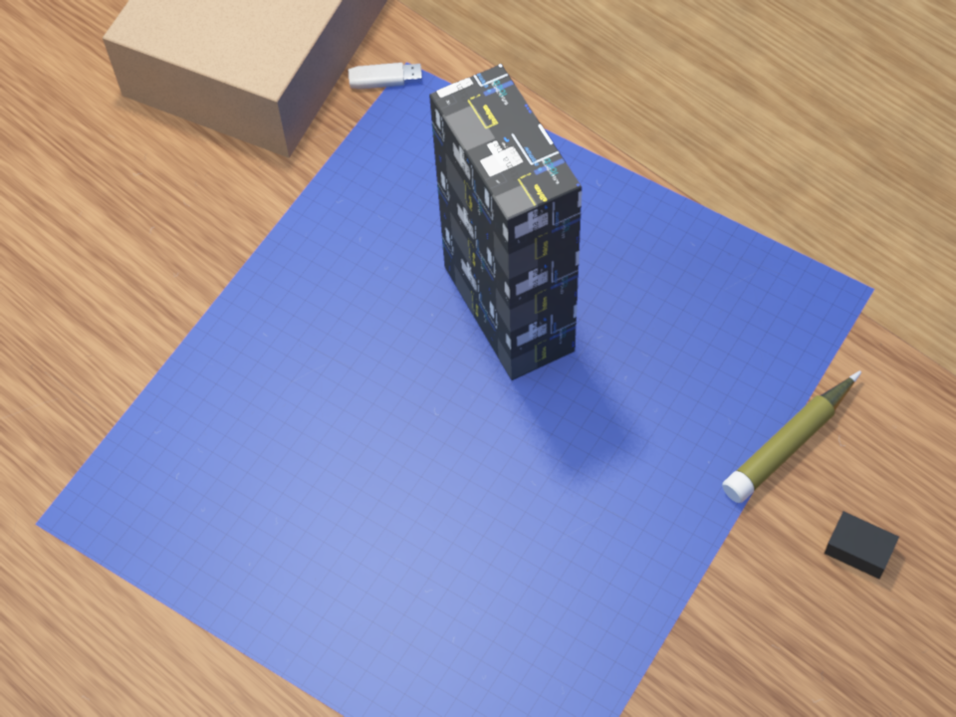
Q: Compared with the block at x=861, y=545, is the surface at x=334, y=32 farther from the camera?
[a] Yes [b] No
A: [a] Yes
Q: Find which of the box at x=507, y=219 and the surface at x=226, y=48 lies farther from the camera.
[a] the surface at x=226, y=48 [b] the box at x=507, y=219
A: [a] the surface at x=226, y=48
Q: Depth of the marker at x=786, y=441 from the viewer?
[a] 2024mm [b] 981mm [c] 4173mm
A: [b] 981mm
Q: Is the USB stick at x=383, y=76 more than 2000mm from where the picture was taken?
[a] No [b] Yes
A: [a] No
Q: Does the surface at x=89, y=154 sit beyond the 500mm mark from the camera?
[a] Yes [b] No
A: [a] Yes
